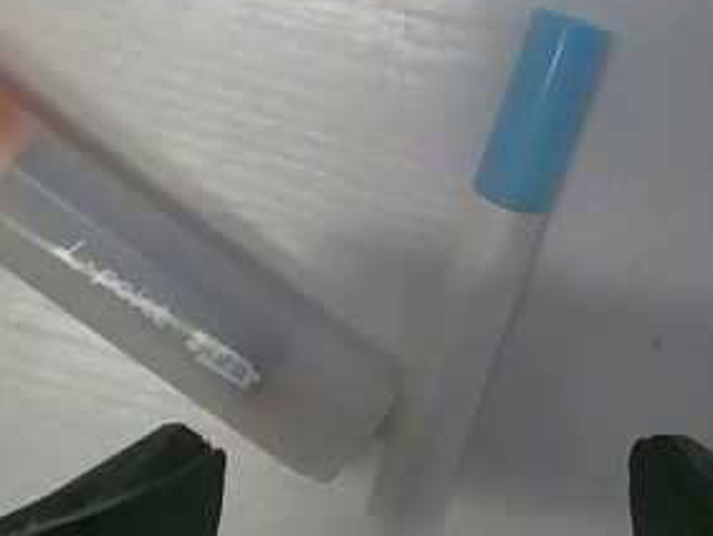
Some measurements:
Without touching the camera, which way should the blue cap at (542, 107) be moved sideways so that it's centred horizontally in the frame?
left
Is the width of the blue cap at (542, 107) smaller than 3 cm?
yes
